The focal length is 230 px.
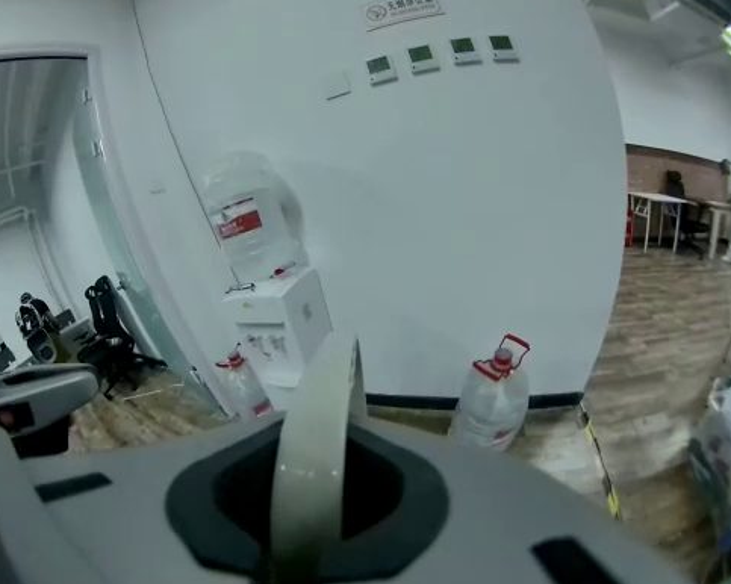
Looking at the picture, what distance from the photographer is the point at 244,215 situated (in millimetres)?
616

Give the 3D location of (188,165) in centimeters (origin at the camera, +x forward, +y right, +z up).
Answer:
(78.3, -78.7, 60.3)

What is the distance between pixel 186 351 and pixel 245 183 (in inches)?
37.11

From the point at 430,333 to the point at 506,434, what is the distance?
1.602 feet

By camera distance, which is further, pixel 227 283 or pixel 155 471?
pixel 227 283

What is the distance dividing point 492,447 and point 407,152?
42.56 inches

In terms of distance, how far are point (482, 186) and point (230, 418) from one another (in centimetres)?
171.7

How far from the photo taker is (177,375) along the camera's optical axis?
1380mm

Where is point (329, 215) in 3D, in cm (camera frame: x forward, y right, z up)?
(79.3, -12.5, 27.6)

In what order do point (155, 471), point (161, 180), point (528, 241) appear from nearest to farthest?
point (155, 471), point (528, 241), point (161, 180)

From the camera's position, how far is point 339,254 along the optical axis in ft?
2.796

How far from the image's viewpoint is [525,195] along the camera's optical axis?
0.631m

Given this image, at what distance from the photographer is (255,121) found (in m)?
0.670

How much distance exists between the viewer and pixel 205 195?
1.905 ft

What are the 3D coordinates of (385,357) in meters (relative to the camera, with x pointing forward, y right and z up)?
(1.027, 0.094, -0.299)

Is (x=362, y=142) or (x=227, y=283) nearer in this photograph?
(x=362, y=142)

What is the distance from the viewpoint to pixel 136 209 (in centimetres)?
70.3

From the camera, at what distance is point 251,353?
0.835 metres

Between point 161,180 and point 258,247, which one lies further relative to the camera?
point 161,180

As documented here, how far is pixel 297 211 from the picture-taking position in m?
0.807

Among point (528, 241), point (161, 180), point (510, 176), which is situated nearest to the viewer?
point (510, 176)

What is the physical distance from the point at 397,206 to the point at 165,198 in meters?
1.084

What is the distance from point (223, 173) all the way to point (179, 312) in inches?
30.97
